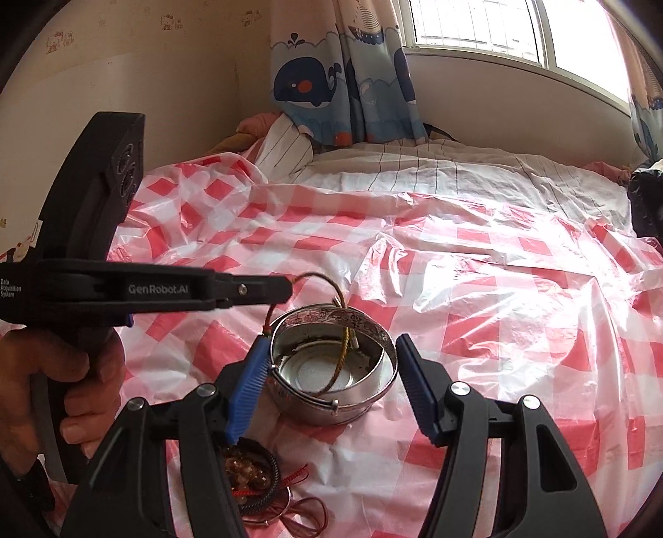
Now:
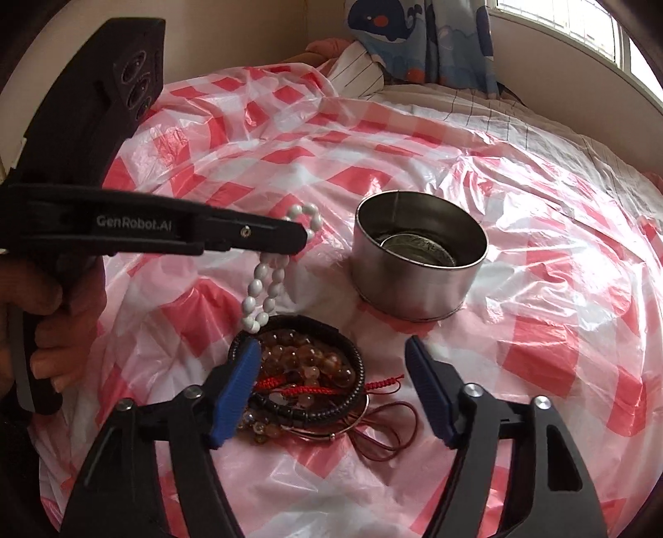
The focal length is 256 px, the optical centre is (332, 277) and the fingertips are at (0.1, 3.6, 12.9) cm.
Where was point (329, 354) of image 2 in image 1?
[248, 465]
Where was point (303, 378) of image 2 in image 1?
[237, 483]
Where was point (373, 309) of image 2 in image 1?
[290, 422]
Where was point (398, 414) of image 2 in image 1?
[313, 505]
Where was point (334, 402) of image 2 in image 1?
[259, 499]
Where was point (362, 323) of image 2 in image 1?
[282, 435]
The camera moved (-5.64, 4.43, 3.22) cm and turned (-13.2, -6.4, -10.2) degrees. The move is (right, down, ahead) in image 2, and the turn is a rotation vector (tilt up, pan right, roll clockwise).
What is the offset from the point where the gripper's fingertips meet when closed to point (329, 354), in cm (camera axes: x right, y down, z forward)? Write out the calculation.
Match in image 1: (248, 465)
Lens distortion: too large to triangulate
Estimated depth ≈ 12.9 cm
Right of the camera = (x - centre x) × depth / focal length = (329 - 332) × 12.9 / 256 = -0.2 cm
Down from the camera = (y - centre y) × depth / focal length = (354 - 277) × 12.9 / 256 = 3.9 cm
From the fingertips = (right, down, depth) - fingertips = (-0.2, 3.9, 12.9) - (0.1, 3.6, 12.9) = (-0.3, 0.3, 0.0) cm
Between the fingers? yes
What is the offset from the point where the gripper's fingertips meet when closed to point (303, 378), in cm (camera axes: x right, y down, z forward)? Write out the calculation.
Match in image 1: (237, 483)
Lens distortion: too large to triangulate
Estimated depth ≈ 12.7 cm
Right of the camera ≈ -1.5 cm
Down from the camera ≈ 5.4 cm
From the fingertips = (right, down, depth) - fingertips = (-1.5, 5.4, 12.7) - (0.1, 3.6, 12.9) = (-1.6, 1.8, -0.2) cm
Between the fingers? maybe
